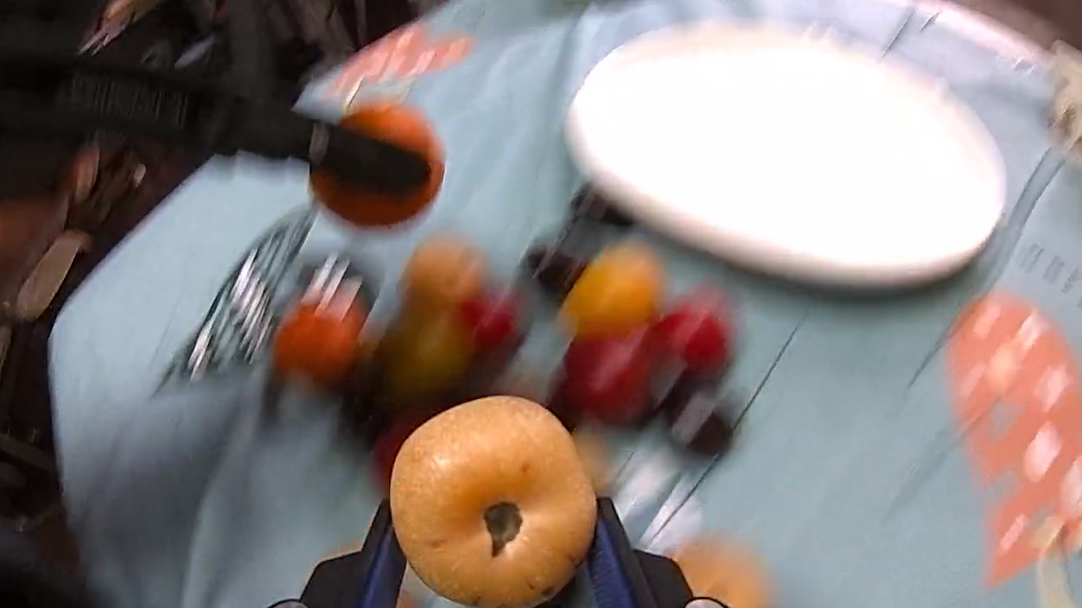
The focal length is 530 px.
(1) Before the grasp: does the tan-yellow round fruit at column 494, row 503 fit within a 8 centimeters grip aperture?
Solution: Yes
(2) What is the distance between the camera and the large white plate in centimetres?
Solution: 25 centimeters
